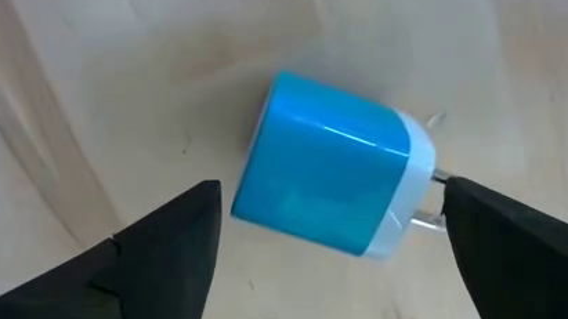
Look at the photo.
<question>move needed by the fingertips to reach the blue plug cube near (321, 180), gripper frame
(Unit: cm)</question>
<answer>left 0.6, up 1.0 and back 0.5</answer>
